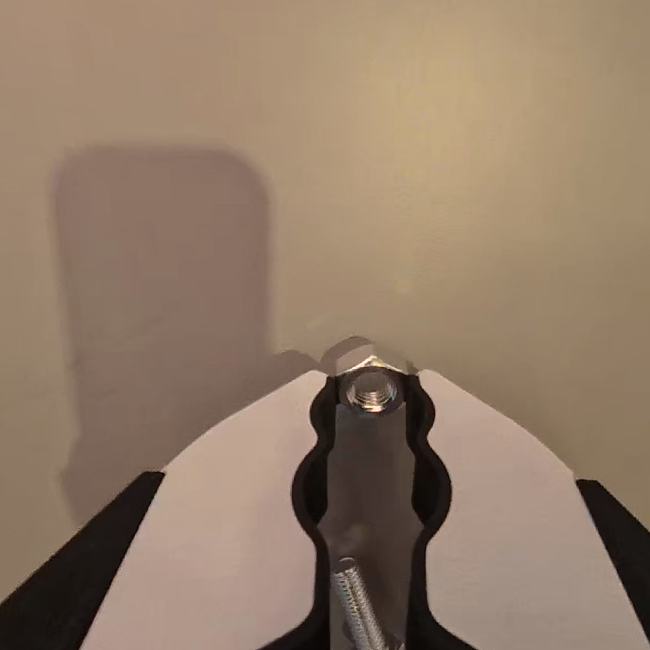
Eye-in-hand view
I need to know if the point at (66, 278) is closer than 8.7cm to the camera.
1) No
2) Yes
1
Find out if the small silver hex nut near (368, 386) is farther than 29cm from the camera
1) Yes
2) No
2
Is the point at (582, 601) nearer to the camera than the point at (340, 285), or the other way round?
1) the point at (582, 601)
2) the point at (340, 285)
1
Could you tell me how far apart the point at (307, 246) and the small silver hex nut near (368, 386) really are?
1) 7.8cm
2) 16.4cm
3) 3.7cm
3
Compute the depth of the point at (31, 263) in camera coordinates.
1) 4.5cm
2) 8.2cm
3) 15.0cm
3
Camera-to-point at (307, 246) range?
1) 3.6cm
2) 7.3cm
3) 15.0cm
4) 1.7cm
3
